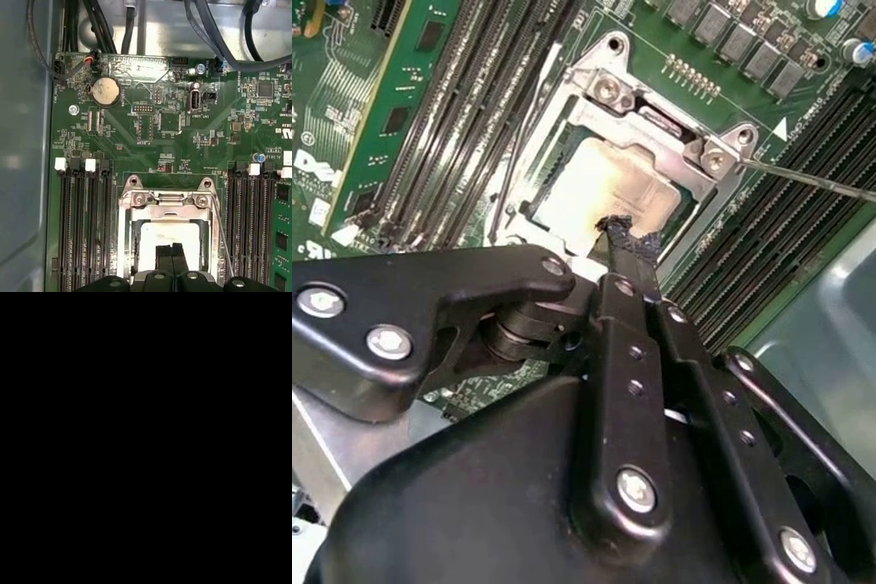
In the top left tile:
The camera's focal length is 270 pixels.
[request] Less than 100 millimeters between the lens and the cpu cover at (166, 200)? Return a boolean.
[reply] False
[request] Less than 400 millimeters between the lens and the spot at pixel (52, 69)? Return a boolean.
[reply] True
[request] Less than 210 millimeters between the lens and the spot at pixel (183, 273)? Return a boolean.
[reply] True
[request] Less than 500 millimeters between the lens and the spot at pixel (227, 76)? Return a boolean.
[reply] True
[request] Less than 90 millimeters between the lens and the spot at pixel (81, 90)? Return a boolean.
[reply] False
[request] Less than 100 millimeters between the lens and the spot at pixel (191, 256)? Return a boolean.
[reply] False
